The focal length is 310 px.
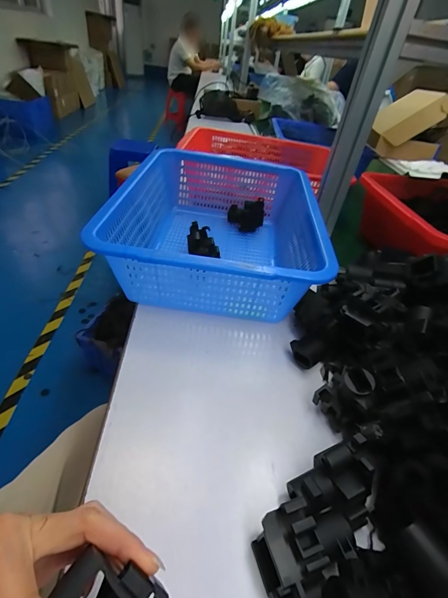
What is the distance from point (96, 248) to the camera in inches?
13.63

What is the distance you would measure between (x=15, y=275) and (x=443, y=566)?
6.548 ft

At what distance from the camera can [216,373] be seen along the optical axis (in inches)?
14.88

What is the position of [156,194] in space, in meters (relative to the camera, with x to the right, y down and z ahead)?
(-0.126, -0.194, 0.578)

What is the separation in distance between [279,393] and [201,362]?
0.101 metres

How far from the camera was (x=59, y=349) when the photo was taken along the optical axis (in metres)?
1.243

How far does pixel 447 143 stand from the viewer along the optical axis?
134.7 centimetres

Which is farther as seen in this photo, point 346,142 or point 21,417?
point 21,417

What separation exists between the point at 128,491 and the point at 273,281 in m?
0.256

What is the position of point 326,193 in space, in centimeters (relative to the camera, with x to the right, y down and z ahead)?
(18.6, -19.2, 56.3)

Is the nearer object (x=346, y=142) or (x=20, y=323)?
(x=346, y=142)

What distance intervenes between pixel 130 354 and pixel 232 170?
0.448m

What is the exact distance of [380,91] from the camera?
0.461 metres

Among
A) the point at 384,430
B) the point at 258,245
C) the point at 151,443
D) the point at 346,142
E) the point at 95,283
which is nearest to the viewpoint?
the point at 384,430

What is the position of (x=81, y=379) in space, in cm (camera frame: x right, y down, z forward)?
(-51.8, 29.1, 112.6)

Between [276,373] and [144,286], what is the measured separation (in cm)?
20.1

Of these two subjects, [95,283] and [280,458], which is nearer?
[280,458]

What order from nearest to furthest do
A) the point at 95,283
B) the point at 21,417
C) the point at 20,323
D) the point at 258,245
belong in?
the point at 258,245 < the point at 21,417 < the point at 20,323 < the point at 95,283

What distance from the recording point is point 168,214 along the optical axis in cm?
63.5

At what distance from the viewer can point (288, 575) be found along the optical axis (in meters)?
0.209

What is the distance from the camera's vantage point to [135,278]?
1.273 feet

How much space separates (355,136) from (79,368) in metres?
1.124

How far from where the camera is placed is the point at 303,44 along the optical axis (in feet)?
4.071
